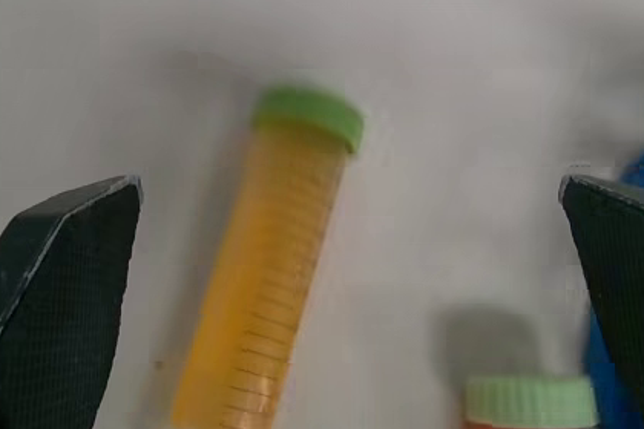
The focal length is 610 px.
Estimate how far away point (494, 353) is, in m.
0.188
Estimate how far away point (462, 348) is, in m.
0.189
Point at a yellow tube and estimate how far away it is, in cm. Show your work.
Pixel: (307, 130)
Opposite edges: (211, 276), (304, 305)
Span in the image = sqrt((304 - 211)^2 + (305 - 276)^2) = 97 px
True span: about 2.8 cm
Distance = focal length * true span / span in the image = 610 * 2.8 / 97 = 17.6 cm
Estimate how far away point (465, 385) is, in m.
0.185
